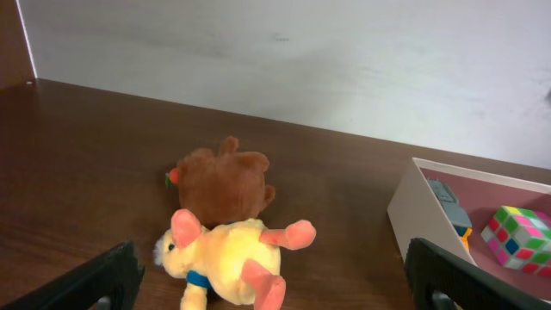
If the photo were rotated 180 degrees, which side of the yellow plush at <226, 257> would the cube at <515, 233> be on, left or right? Answer in JSON.
=> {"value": "left"}
If the two were slid sideways, each keeping its distance from the camera, until they overlapped in the picture, which of the cube at <515, 233> or the yellow plush at <226, 257> would be partly hidden? Answer in JSON.
=> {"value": "the cube"}
Suppose the picture is spun 180°: on which side of the cube at <515, 233> does the brown plush at <225, 192> land, right or left? Answer in JSON.
=> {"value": "right"}
If fog creeps into the image from the bottom edge, which of the brown plush at <225, 192> or the yellow plush at <226, 257> is swallowed first? Answer in JSON.
=> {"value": "the yellow plush"}
If a sensor reports each object's distance from the lens in meters, which reading would be lower, the yellow plush at <226, 257> or the cube at <515, 233>? Answer in JSON.
=> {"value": "the yellow plush"}
